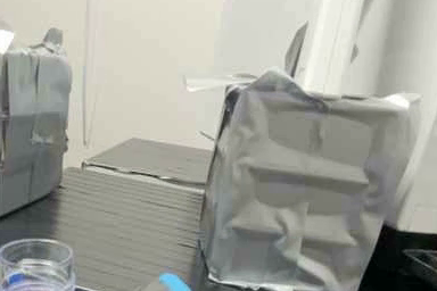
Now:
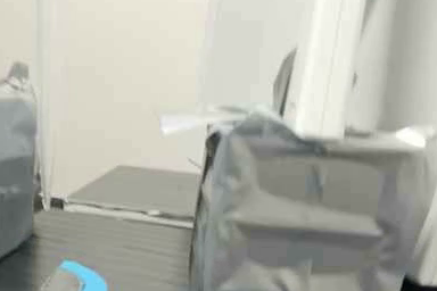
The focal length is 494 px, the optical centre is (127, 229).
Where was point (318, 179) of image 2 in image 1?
[318, 132]
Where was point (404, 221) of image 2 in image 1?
[387, 171]
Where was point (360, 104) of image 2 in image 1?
[359, 77]
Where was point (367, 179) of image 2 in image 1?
[359, 134]
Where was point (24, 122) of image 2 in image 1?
[61, 80]
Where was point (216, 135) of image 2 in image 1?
[235, 91]
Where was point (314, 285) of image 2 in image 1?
[309, 224]
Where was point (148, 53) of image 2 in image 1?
[163, 34]
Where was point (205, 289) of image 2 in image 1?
[217, 224]
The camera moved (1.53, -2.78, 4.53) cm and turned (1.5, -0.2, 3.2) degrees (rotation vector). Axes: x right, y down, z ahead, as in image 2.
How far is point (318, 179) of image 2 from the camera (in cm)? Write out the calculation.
In image 1: (318, 132)
Lens distortion: small
With the camera's turn undone = (318, 132) rotated by (-1.5, 0.2, -3.2) degrees = (314, 135)
Parallax in y = 135 − 179 = -44 px
Pixels from centre = 135 − 229 = -94 px
Depth = (focal length × move down − pixels from centre × move ahead) / parallax = (494 × (-2.78) − (-94) × 4.53) / (-44) = (-1373.32 − (-425.82)) / (-44) = -947.5 / (-44) = 21.5 cm
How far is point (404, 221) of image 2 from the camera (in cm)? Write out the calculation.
In image 1: (387, 171)
Lens distortion: small
With the camera's turn undone = (387, 171) rotated by (-1.5, 0.2, -3.2) degrees = (385, 170)
Parallax in y = 170 − 221 = -51 px
Pixels from centre = 170 − 229 = -59 px
Depth = (focal length × move down − pixels from centre × move ahead) / parallax = (494 × (-2.78) − (-59) × 4.53) / (-51) = (-1373.32 − (-267.27)) / (-51) = -1106.05 / (-51) = 21.7 cm
